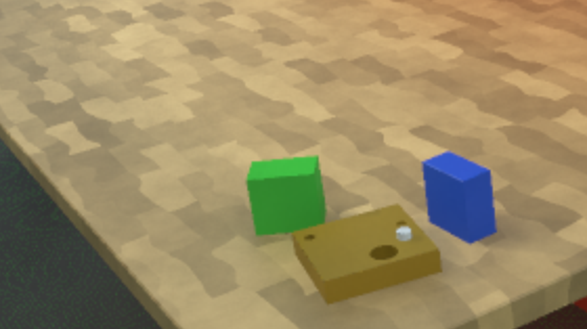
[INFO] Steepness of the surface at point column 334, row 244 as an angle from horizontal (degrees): 0 degrees
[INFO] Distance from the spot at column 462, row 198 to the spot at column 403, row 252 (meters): 0.077 m
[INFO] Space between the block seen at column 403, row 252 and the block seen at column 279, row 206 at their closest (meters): 0.031 m
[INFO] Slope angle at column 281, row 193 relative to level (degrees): 90 degrees
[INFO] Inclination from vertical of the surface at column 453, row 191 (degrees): 1 degree
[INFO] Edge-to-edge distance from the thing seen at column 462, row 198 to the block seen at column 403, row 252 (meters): 0.025 m
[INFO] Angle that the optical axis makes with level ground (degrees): 24 degrees
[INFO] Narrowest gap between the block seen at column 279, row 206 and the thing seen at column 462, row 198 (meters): 0.103 m
